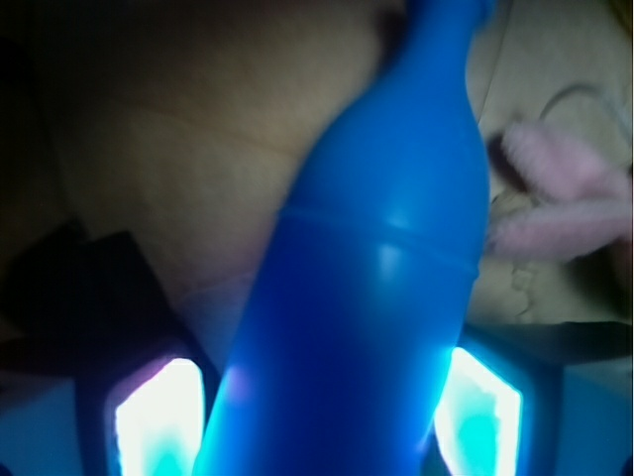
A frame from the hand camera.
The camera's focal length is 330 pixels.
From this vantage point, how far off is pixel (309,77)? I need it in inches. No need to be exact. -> The range from the camera to pixel (309,77) is 4 inches.
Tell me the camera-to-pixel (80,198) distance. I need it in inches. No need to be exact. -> The camera sees pixel (80,198) at a depth of 4 inches.
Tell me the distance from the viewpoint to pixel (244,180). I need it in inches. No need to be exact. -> The estimated depth of pixel (244,180) from the camera is 4 inches.
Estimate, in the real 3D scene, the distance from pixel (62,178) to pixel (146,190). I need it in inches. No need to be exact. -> A string stretched from pixel (62,178) to pixel (146,190) would measure 1 inch.
